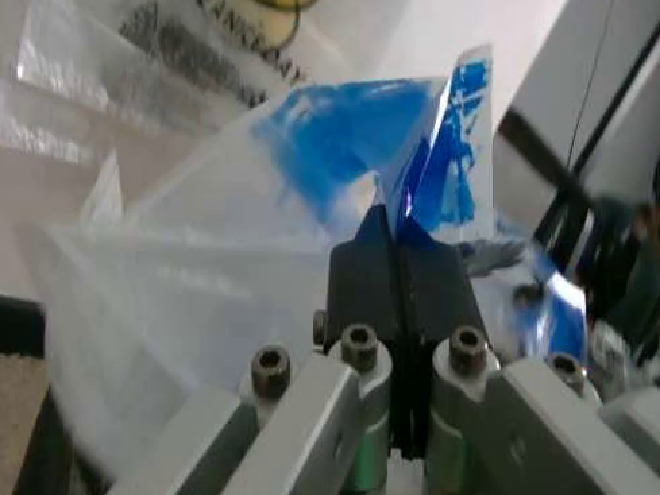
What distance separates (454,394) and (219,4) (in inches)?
15.42

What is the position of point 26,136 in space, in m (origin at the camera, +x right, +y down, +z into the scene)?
(-0.238, -0.065, 0.352)

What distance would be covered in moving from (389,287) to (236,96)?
0.396 metres

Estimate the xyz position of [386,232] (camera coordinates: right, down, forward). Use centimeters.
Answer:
(1.7, -0.3, 12.8)

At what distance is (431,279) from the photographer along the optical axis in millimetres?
110

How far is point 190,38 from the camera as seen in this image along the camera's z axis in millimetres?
400

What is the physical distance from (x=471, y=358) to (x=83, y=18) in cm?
36.3

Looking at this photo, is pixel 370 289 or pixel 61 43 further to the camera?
pixel 61 43

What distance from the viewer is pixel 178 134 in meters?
0.447

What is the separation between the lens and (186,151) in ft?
1.525

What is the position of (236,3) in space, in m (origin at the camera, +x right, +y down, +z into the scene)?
(-0.088, -0.174, 0.415)

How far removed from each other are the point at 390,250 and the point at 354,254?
0.035 ft

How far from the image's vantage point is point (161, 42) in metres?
0.385

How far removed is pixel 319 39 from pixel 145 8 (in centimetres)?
16.9

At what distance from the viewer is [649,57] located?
4.432 feet

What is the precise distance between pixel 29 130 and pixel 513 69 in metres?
0.683

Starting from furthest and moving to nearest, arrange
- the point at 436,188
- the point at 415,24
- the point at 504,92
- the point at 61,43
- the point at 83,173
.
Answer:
the point at 504,92 > the point at 415,24 > the point at 83,173 > the point at 61,43 > the point at 436,188

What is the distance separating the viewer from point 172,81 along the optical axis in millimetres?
411

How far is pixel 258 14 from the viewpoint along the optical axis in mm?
439

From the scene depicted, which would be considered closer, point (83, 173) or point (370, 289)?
point (370, 289)

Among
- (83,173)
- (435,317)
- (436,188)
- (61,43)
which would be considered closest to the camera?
(435,317)

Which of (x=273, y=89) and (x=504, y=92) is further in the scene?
(x=504, y=92)

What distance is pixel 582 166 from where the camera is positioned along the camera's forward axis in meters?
1.451
